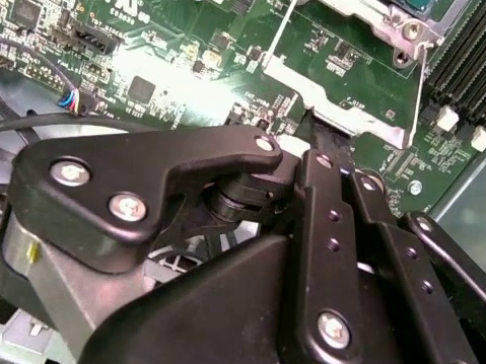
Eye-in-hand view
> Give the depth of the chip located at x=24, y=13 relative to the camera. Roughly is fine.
I'd estimate 7 in.
